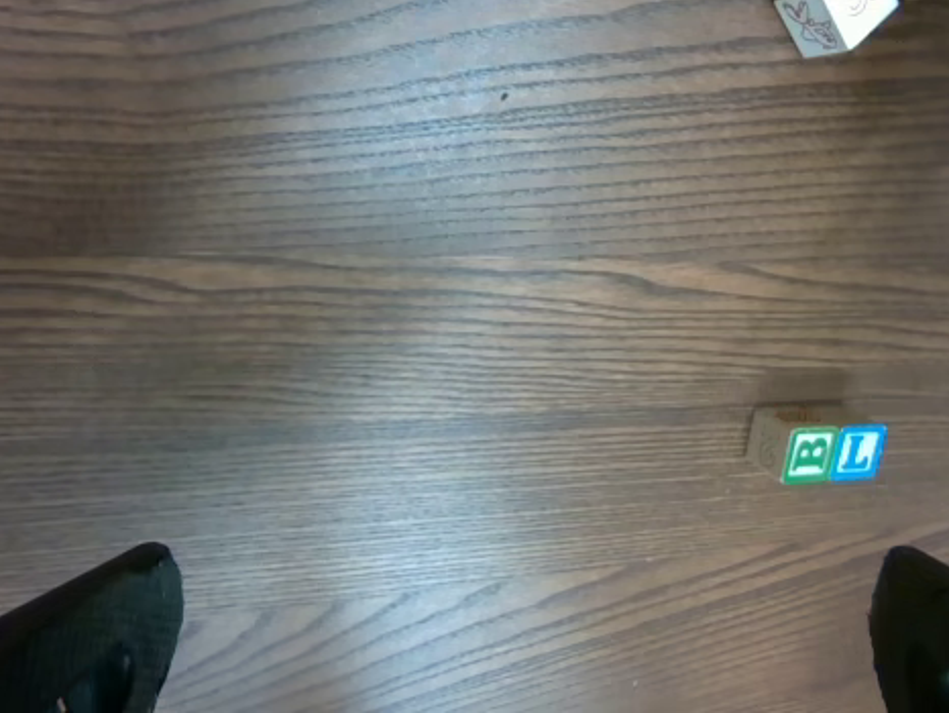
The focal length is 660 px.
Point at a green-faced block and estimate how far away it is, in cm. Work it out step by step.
Pixel: (813, 439)
Opposite edges: (805, 481), (816, 427)
Apparent size = √((816 − 805)² + (481 − 427)²) = 55 px
Physical size ≈ 2.8 cm
Distance = focal length × physical size / apparent size = 660 × 2.8 / 55 = 33.6 cm
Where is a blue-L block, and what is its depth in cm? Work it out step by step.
Pixel: (864, 439)
Opposite edges: (853, 479), (865, 425)
Apparent size = √((865 − 853)² + (479 − 425)²) = 55 px
Physical size ≈ 2.9 cm
Distance = focal length × physical size / apparent size = 660 × 2.9 / 55 = 34.8 cm
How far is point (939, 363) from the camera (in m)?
0.382
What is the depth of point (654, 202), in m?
0.299
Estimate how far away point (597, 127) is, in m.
0.281
